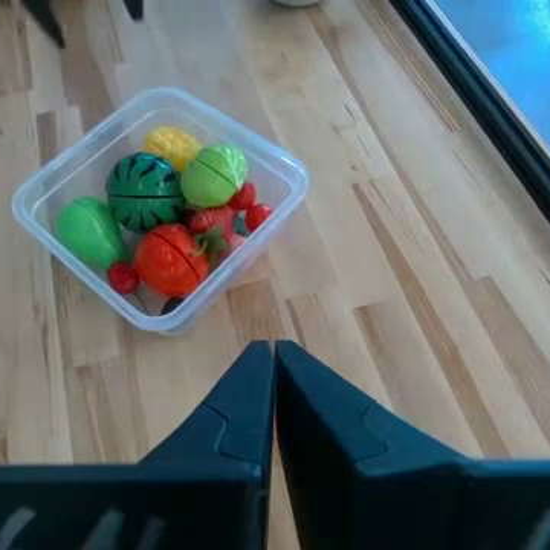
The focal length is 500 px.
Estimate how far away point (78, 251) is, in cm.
37.7
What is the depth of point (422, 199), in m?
0.426
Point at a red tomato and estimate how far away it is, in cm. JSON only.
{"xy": [258, 213], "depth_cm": 38.2}
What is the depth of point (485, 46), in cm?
162.7
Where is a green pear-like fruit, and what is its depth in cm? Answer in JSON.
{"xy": [86, 226], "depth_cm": 37.5}
